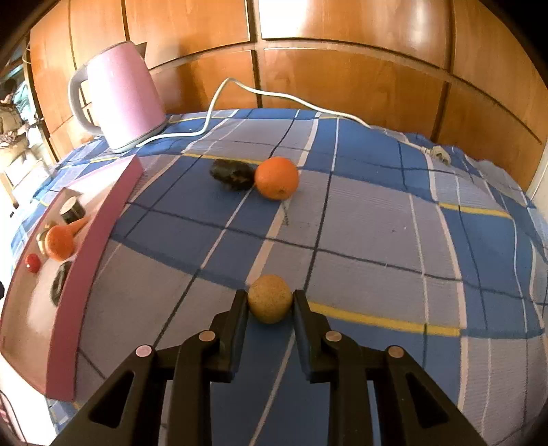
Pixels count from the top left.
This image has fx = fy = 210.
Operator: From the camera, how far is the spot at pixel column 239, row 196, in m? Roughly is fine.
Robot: 0.20m
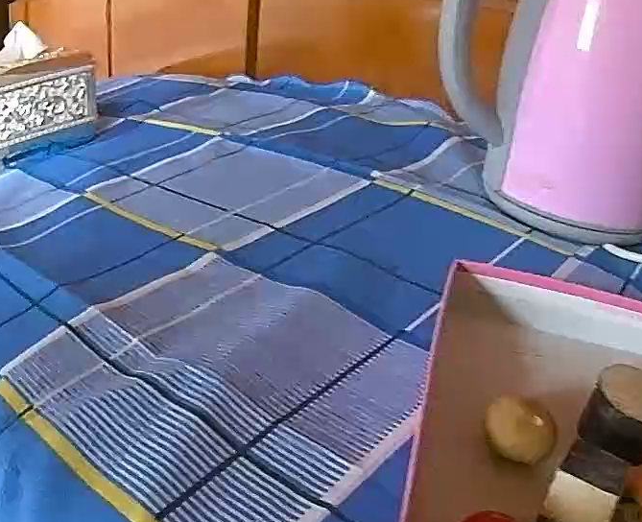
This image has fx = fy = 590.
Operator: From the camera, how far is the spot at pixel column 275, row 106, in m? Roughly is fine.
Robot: 0.67m
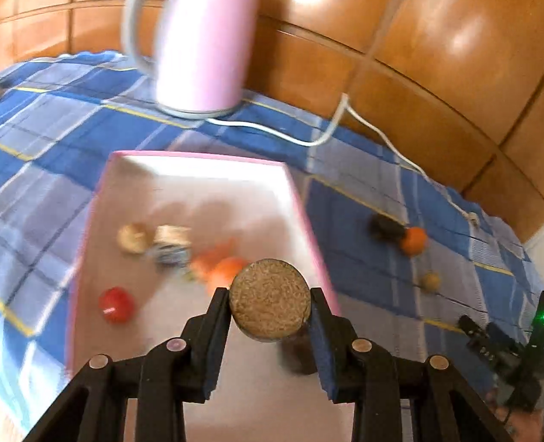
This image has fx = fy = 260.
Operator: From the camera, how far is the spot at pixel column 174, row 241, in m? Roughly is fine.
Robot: 0.18m
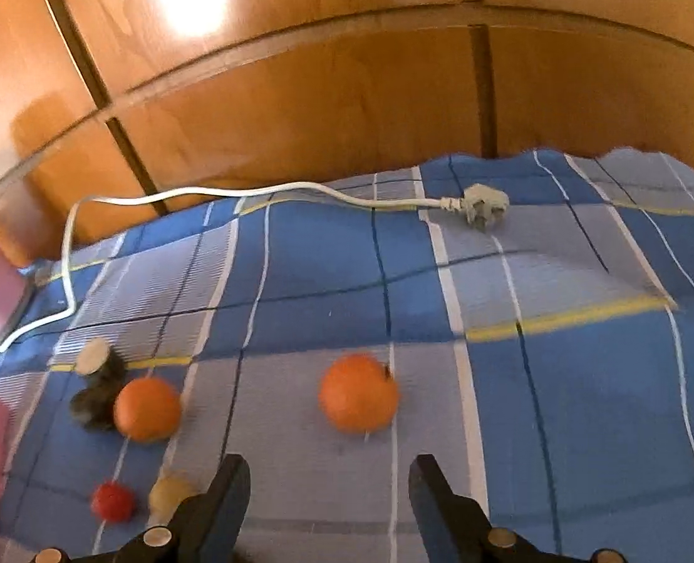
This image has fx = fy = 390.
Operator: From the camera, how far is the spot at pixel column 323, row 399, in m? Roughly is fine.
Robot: 0.18m
